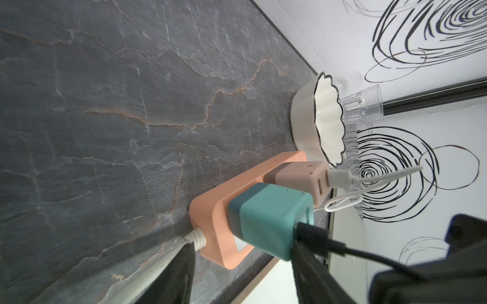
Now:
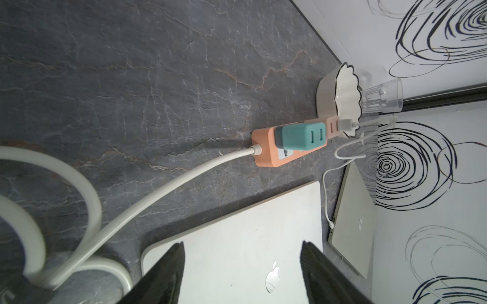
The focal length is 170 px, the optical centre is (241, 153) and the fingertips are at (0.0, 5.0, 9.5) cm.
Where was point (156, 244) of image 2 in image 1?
out of view
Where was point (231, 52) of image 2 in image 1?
[132, 71]
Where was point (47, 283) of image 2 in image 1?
out of view
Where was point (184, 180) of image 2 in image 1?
out of view
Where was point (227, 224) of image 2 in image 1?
out of view
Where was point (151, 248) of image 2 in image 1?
out of view
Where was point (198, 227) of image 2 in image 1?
out of view
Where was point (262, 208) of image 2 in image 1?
out of view
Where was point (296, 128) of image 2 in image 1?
[264, 220]
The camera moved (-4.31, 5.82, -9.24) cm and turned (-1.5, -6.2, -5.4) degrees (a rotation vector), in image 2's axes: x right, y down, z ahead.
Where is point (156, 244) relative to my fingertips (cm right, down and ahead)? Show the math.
In image 1: out of view, so can't triangulate
Estimated depth ≈ 14.9 cm
Right of the camera ≈ -7.4 cm
Down from the camera ≈ 7.4 cm
Offset = (right, down, depth) − fingertips = (-7.4, 7.4, 14.9) − (0.0, 5.0, 9.5) = (-7.4, 2.4, 5.4) cm
Would the fingertips close on that exact spot? no
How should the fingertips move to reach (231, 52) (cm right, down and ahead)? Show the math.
In image 1: (132, 71)
Lens distortion: small
With the camera's turn undone = (132, 71) rotated by (1.5, 6.2, 5.4) degrees = (163, 62)
Parallax in x = 163 − 231 = -68 px
Pixels from centre = 163 − 241 = -78 px
Depth = (focal length × move right − pixels from centre × move ahead) / parallax = (170 × (-4.31) − (-78) × (-9.24)) / (-68) = (-732.7 − 720.72) / (-68) = -1453.42 / (-68) = 21.4 cm
Right of the camera ≈ -1.2 cm
Down from the camera ≈ -12.1 cm
Offset = (right, down, depth) − fingertips = (-1.2, -12.1, 21.4) − (0.0, 5.0, 9.5) = (-1.2, -17.1, 11.9) cm
Would the fingertips close on that exact spot? no
